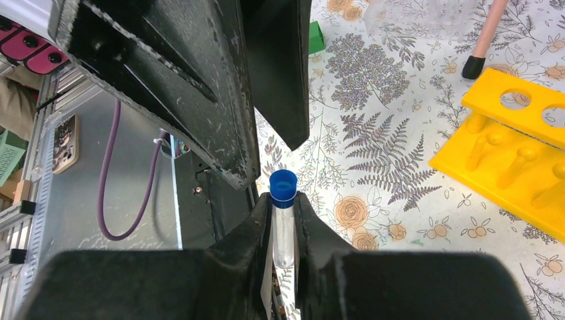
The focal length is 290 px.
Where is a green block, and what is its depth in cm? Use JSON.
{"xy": [316, 46], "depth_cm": 45.7}
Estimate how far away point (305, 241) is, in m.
0.085
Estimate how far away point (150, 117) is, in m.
0.109
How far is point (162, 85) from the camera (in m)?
0.108
